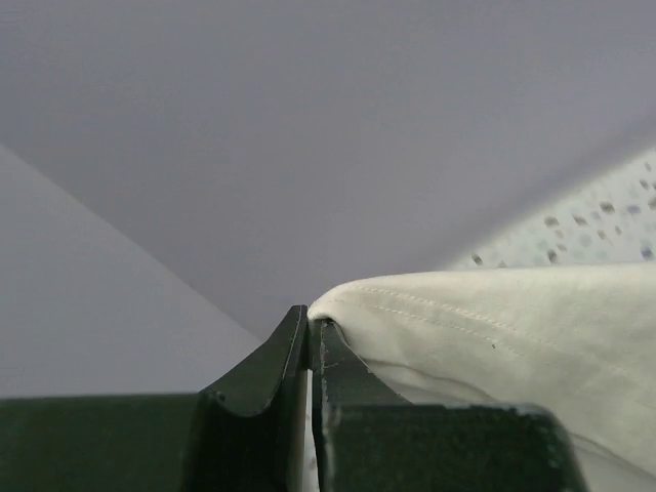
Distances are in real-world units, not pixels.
The Euclidean distance from the spot at pixel column 329, row 50 to the spot at pixel column 236, row 196 measures 0.23 m.
The spot at pixel column 329, row 50 has a depth from the camera of 0.48 m.
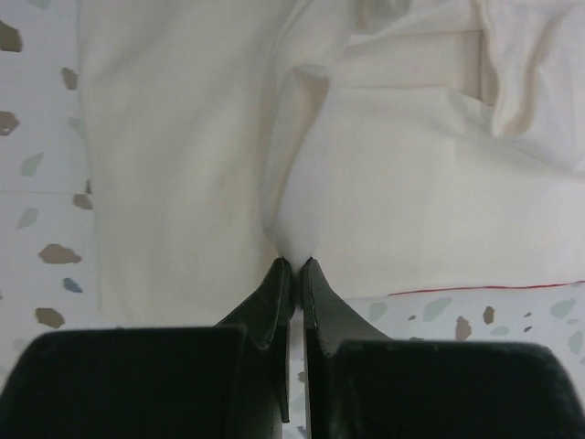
The Euclidean distance from the spot at pixel column 19, row 153 to the spot at pixel column 322, row 331 measures 0.19 m.
The spot at pixel column 322, row 331 has a depth from the camera of 0.08 m.
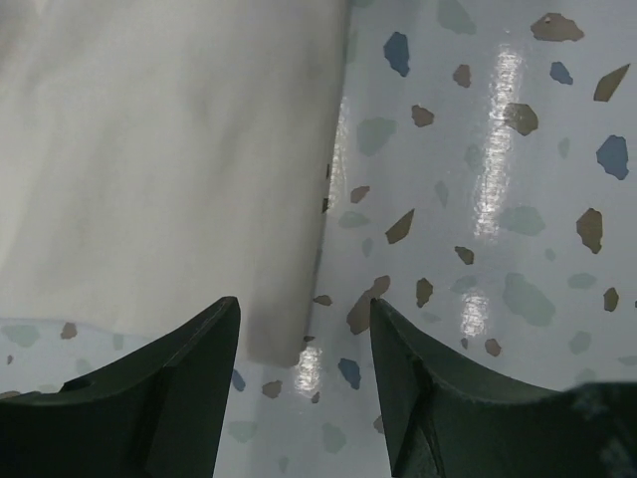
The Euclidean distance from the spot at pixel column 572, row 146 to the spot at pixel column 345, row 34 measures 0.11 m.
The spot at pixel column 572, row 146 has a depth from the camera of 0.17 m.
